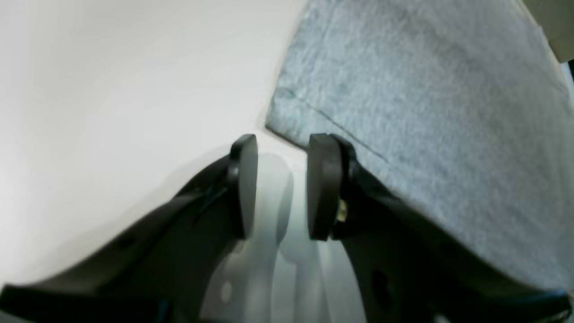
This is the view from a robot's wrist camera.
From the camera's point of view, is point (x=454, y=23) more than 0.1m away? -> yes
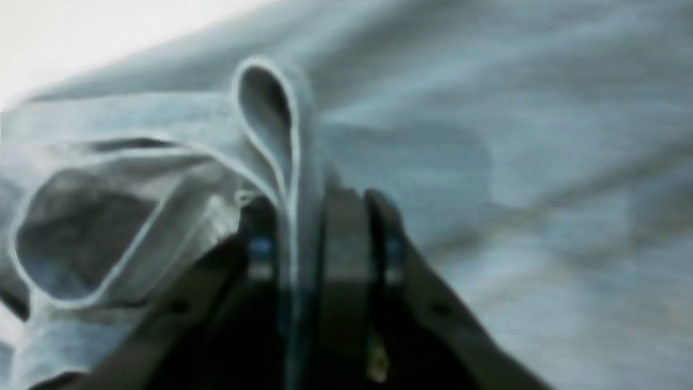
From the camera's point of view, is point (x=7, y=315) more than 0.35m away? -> no
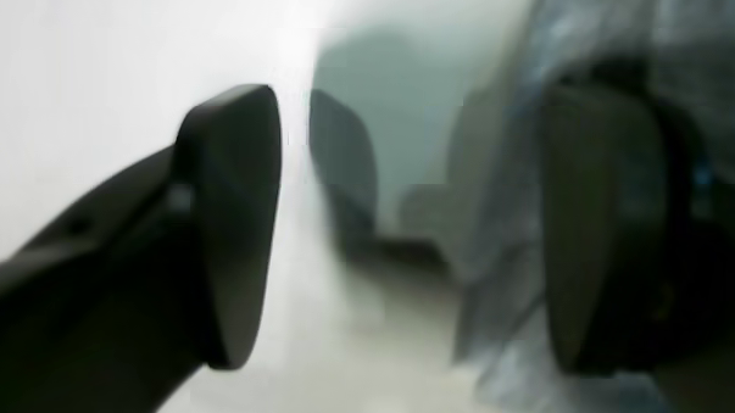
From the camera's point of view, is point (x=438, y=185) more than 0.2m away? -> no
